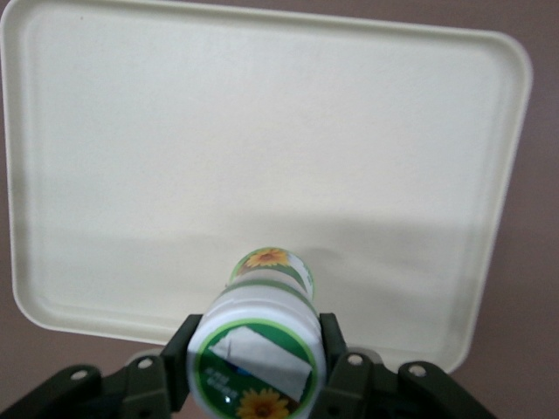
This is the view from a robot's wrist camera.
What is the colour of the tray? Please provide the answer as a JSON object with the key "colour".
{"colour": "cream"}
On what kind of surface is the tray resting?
A plain brown surface
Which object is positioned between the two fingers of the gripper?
A white container with a green label bearing a flower is between the gripper's fingers.
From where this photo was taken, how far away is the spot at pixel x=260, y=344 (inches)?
Depth: 4.8 in.
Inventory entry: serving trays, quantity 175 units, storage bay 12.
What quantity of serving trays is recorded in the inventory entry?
The recorded quantity of serving trays is 175 units.
